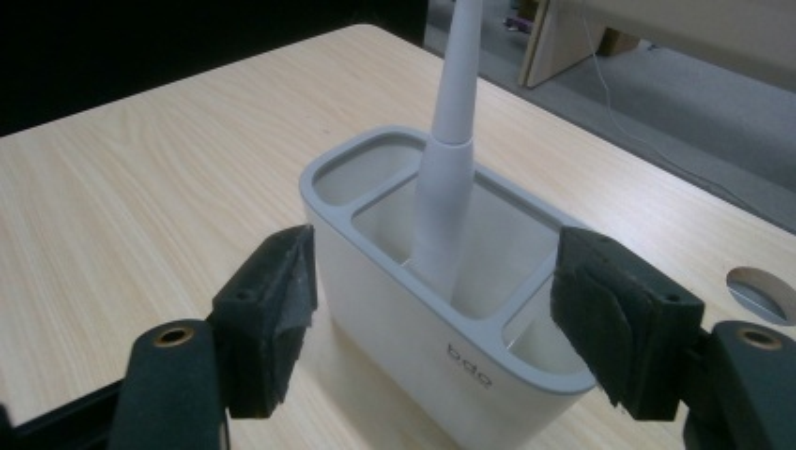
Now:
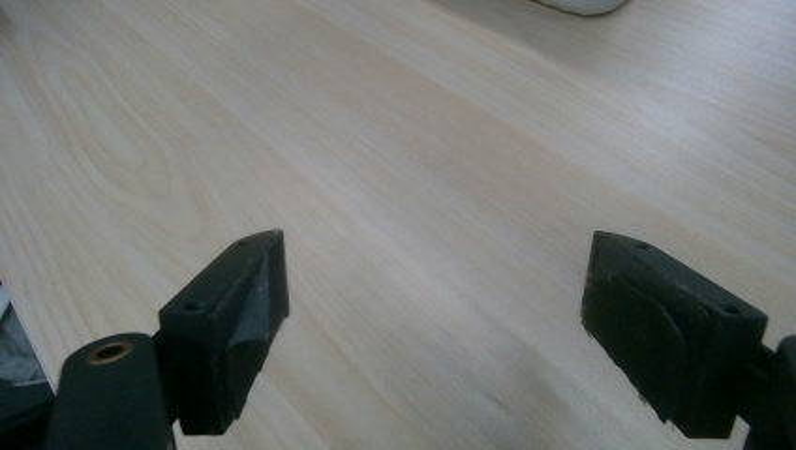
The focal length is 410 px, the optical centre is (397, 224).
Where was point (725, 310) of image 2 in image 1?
on the gripper
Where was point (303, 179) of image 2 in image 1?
out of view
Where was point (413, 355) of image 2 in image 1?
out of view
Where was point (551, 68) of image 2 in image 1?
out of view
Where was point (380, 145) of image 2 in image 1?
out of view
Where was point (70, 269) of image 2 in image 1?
out of view
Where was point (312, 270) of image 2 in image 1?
out of view
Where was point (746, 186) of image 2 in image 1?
out of view
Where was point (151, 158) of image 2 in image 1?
out of view
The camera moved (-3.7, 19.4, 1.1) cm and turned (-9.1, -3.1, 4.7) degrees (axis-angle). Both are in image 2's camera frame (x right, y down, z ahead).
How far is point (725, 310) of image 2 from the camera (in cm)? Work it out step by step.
In image 1: it moves with the camera, so can't triangulate
Depth ≈ 6.4 cm
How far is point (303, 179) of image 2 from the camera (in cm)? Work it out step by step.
In image 1: out of view, so can't triangulate
Depth ≈ 17.0 cm
